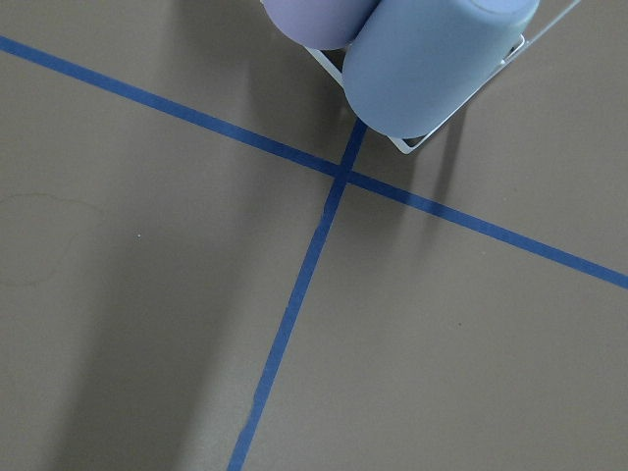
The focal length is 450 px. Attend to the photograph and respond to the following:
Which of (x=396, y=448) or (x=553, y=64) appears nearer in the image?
(x=396, y=448)

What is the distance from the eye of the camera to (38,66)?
0.33 metres

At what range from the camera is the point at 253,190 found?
341 millimetres

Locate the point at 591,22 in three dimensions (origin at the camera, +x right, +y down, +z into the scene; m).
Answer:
(0.228, -0.175, 0.371)

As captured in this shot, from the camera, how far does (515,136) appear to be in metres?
0.36

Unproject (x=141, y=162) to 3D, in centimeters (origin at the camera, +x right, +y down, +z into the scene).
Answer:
(-12.7, -5.3, 33.4)

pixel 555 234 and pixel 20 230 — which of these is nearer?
pixel 20 230

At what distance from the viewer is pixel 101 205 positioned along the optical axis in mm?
331

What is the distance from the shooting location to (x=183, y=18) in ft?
1.12

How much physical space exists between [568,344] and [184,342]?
29.6cm

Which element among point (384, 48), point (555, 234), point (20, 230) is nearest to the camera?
point (384, 48)

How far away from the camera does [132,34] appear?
33.8 centimetres

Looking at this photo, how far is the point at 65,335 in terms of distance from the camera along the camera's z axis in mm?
324

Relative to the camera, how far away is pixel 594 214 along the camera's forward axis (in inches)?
14.26

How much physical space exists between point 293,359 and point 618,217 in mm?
283

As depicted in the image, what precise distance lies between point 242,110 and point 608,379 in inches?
13.99

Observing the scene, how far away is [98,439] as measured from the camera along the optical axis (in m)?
0.32

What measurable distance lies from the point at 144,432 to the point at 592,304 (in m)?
0.35

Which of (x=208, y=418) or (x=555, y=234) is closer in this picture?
(x=208, y=418)

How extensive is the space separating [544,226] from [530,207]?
0.73 inches

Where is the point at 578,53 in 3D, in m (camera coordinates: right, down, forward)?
(0.216, -0.147, 0.368)

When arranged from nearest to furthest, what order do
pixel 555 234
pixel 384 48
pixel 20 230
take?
pixel 384 48, pixel 20 230, pixel 555 234
